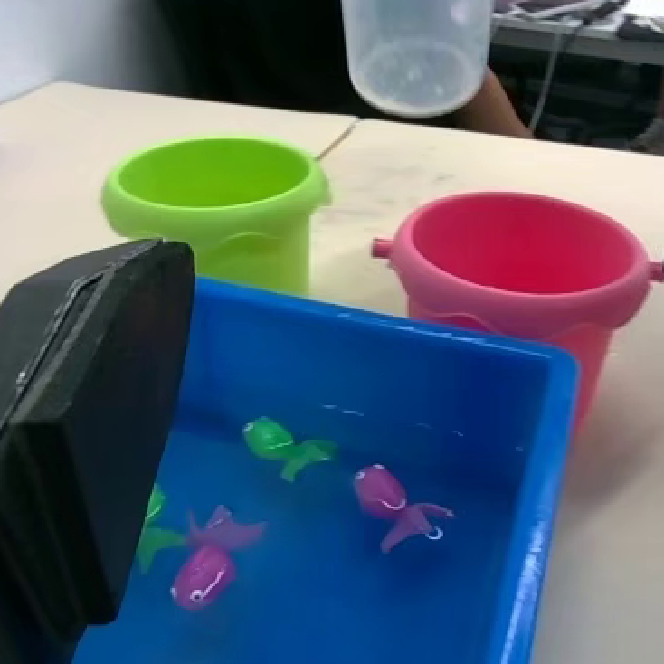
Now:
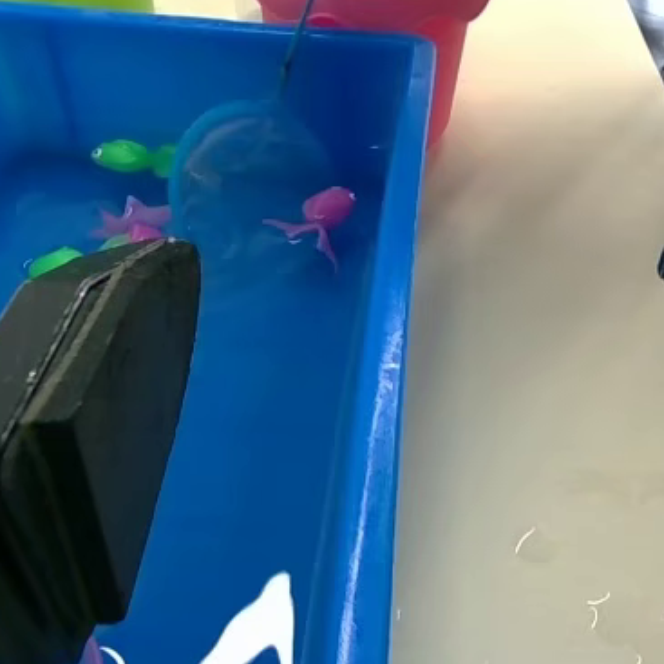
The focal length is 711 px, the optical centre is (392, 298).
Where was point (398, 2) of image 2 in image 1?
[545, 309]
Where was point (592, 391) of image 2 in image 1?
out of view
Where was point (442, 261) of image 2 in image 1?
[570, 584]
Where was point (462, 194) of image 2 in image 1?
[600, 495]
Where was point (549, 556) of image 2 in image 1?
out of view
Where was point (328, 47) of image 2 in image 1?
[467, 353]
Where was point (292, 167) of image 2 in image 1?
[417, 462]
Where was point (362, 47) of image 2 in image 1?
[502, 357]
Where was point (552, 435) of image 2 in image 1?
out of view
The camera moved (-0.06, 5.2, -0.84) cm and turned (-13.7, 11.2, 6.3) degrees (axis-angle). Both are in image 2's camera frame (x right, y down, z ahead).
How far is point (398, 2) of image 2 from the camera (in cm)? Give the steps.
Match in image 1: (545, 309)
Lens distortion: small
Corrected for the turn = (545, 309) rotated by (13.7, -11.2, -6.3) degrees = (396, 128)
Shift in y = 128 - 2 = 126 px
Pixels from centre = 128 - 298 = -170 px
Depth = (focal length × move down - pixels from centre × move ahead) / shift = (711 × 5.2 - (-170) × (-0.84)) / 126 = (3697.2 - 142.8) / 126 = 3554.4 / 126 = 28.2 cm
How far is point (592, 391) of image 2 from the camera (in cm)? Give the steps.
Match in image 1: out of view, so can't triangulate
Depth ≈ 26.4 cm
